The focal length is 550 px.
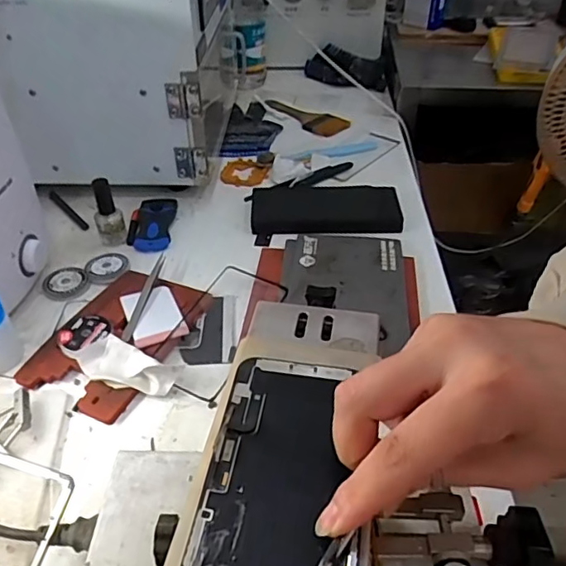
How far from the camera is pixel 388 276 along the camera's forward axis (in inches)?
22.09

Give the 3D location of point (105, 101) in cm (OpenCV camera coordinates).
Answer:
(-20.4, -20.8, 62.9)

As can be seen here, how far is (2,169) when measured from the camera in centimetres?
49.3

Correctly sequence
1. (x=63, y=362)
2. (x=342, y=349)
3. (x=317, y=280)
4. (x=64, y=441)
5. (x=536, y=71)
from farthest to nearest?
(x=536, y=71) → (x=317, y=280) → (x=63, y=362) → (x=64, y=441) → (x=342, y=349)

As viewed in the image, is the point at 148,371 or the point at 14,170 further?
the point at 14,170

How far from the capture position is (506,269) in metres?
1.343

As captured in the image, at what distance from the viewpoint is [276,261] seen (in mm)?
603

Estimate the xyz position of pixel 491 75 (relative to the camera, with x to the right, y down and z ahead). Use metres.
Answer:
(0.317, -0.314, 0.848)

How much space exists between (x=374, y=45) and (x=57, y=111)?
1.984ft

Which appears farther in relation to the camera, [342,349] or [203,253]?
[203,253]

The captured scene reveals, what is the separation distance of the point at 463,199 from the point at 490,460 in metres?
0.782

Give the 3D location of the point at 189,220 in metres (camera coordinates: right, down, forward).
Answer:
(-0.115, -0.076, 0.667)

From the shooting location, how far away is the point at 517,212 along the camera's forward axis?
0.953 m

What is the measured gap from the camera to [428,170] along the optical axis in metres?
0.901

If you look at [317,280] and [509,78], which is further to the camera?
[509,78]

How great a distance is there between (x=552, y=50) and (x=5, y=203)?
35.89 inches

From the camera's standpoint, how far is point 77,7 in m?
0.573

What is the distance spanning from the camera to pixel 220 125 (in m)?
0.850

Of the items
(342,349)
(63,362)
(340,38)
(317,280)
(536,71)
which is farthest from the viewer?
(340,38)

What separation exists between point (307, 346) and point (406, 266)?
309mm

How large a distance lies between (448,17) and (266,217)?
1.941 feet

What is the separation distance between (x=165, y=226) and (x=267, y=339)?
38.1 cm

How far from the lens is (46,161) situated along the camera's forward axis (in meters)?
0.671
